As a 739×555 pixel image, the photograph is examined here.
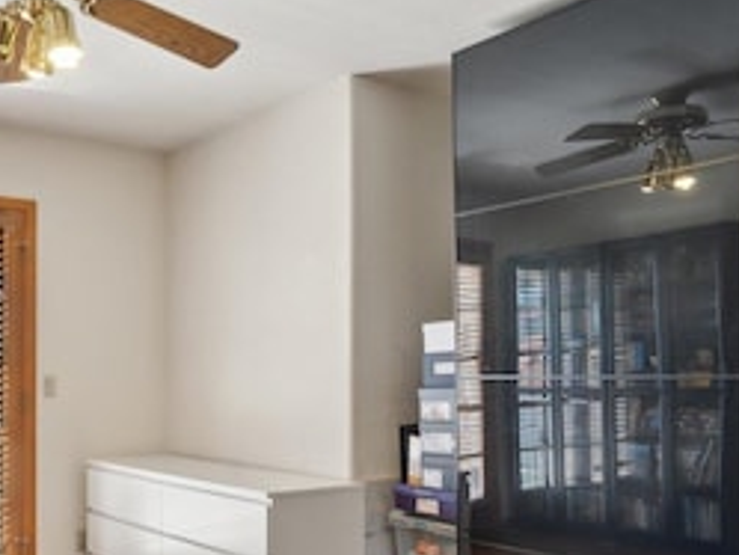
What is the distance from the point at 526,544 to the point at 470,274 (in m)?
1.01

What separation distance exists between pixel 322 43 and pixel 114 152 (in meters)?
1.79

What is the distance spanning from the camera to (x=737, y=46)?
9.07 feet

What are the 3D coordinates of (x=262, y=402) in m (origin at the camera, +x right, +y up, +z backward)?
(-0.54, -0.62, -4.20)

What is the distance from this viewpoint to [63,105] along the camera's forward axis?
162 inches

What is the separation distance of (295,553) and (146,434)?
5.81 feet

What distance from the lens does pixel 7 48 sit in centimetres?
241

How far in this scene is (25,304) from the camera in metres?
4.38

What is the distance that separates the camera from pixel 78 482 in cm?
444

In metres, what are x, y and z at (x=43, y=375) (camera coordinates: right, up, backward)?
(-1.74, -0.52, -4.38)

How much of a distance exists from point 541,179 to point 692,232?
578 mm

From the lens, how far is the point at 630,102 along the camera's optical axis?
9.71 ft

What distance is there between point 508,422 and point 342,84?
1663 millimetres

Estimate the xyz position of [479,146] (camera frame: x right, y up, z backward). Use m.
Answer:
(0.38, 0.46, -3.41)

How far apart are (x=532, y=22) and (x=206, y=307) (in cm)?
221

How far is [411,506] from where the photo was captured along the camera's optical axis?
360 cm

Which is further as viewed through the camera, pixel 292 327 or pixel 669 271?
pixel 292 327

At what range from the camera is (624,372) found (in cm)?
289

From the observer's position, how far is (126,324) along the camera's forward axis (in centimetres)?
476
